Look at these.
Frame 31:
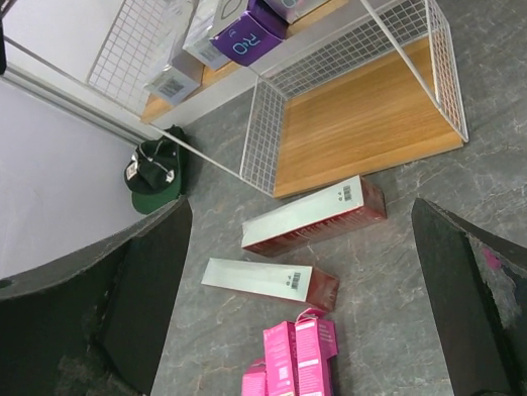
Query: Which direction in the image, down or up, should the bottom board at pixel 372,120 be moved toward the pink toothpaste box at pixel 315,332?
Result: down
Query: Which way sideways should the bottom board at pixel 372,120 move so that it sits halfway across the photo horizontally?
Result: left
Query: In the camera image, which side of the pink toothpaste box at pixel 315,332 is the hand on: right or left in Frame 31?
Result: left
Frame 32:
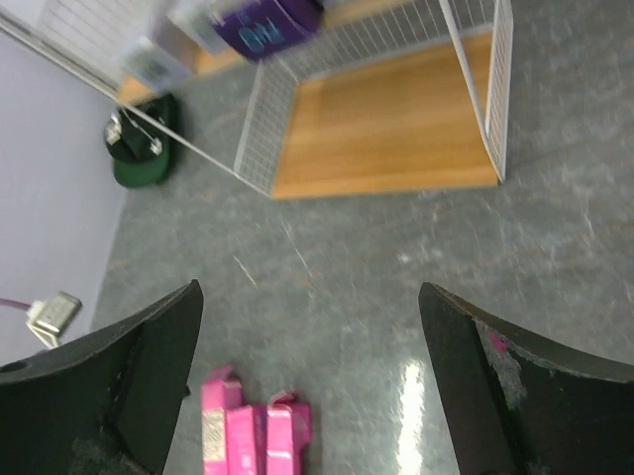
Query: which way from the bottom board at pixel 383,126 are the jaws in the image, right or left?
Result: left
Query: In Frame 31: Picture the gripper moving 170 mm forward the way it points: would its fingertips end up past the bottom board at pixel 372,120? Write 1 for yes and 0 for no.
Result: 0
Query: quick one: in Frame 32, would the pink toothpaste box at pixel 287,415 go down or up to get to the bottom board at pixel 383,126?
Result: up
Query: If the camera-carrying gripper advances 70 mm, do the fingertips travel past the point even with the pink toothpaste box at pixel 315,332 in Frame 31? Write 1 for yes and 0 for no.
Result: 1
